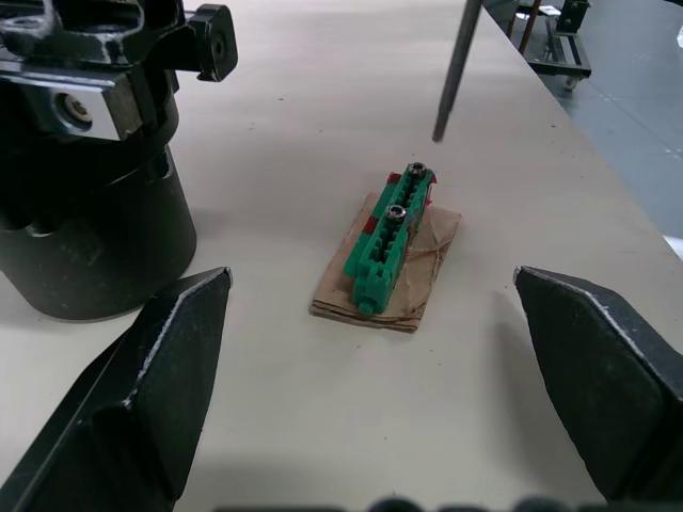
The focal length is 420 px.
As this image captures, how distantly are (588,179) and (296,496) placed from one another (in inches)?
5.69

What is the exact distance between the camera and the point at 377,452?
83 mm

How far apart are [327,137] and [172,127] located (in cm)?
8.6

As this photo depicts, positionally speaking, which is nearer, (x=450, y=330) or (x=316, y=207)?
(x=450, y=330)

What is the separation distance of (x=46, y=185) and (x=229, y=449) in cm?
6.0

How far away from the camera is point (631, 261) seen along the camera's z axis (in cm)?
12.3

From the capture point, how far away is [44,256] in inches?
3.55

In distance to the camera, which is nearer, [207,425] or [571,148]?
[207,425]

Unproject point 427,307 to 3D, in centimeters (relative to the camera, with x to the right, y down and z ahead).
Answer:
(2.3, 1.4, 11.2)

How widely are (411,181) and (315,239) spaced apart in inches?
1.32

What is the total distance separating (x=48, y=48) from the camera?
0.065 metres

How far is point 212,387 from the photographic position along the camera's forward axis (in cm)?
9.1

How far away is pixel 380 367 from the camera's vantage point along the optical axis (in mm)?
98

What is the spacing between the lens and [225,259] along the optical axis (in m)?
0.122

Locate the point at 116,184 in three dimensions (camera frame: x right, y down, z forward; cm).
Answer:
(-4.6, -1.4, 8.6)

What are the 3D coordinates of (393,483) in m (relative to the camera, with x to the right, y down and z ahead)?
(0.010, 0.044, 0.079)

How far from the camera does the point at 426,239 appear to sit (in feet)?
0.407

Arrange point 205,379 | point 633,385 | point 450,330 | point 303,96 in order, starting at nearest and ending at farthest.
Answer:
point 633,385 < point 205,379 < point 450,330 < point 303,96

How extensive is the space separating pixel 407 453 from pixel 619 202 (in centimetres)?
11.8

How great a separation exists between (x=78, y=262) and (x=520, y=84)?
21.1cm

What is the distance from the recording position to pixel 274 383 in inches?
3.69

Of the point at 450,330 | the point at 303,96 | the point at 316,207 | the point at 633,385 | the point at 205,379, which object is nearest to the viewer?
the point at 633,385

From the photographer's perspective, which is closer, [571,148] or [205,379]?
[205,379]
